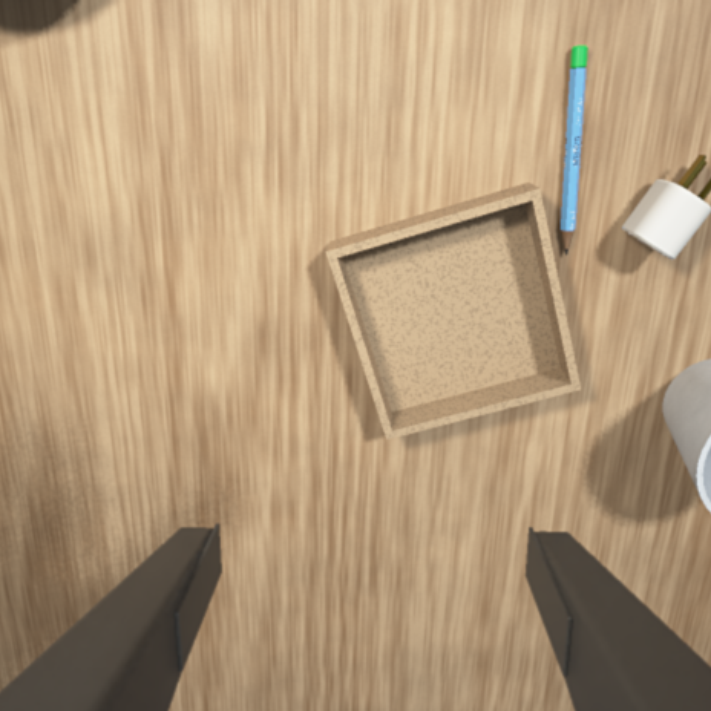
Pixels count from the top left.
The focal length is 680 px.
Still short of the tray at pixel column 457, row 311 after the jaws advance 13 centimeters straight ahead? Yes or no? Yes
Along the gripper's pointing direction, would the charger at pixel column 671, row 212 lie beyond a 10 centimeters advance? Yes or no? Yes
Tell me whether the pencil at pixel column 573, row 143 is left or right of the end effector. Right
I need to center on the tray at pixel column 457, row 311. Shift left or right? Right
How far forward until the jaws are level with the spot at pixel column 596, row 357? 27.6 centimeters
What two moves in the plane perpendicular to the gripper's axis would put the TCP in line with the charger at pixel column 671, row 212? Right by 14.8 centimeters, then up by 5.4 centimeters
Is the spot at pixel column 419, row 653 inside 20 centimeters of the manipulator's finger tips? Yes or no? No
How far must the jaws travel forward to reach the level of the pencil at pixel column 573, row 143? 25.6 centimeters
